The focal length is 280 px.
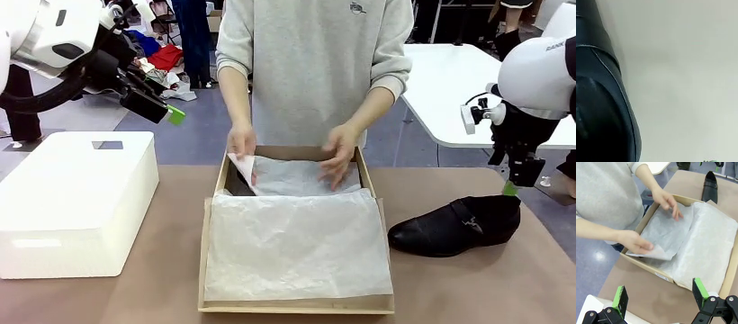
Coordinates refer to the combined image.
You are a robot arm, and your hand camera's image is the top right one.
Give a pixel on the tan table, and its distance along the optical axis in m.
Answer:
[705, 31], 0.283 m

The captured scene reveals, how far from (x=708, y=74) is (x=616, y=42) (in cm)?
10.4

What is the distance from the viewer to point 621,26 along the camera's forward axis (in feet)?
0.858

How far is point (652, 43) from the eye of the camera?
27.4 centimetres

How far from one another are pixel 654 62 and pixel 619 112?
0.102 m

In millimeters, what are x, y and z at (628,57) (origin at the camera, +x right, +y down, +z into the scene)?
(-28, -23, 273)

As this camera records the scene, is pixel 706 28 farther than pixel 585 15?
Yes

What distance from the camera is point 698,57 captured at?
289 mm

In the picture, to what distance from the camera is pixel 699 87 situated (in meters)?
0.300

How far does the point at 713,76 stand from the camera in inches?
11.82

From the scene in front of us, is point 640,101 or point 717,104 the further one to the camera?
point 717,104

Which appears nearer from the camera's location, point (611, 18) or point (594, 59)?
point (594, 59)

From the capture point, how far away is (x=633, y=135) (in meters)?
0.199

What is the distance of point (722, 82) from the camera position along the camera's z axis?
0.305 metres

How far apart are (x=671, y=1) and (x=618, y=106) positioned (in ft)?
0.425

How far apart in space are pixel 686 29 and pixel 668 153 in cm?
14.2

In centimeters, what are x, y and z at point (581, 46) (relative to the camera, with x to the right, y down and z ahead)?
(-4.7, -2.1, 16.8)

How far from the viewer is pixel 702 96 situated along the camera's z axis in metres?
0.304
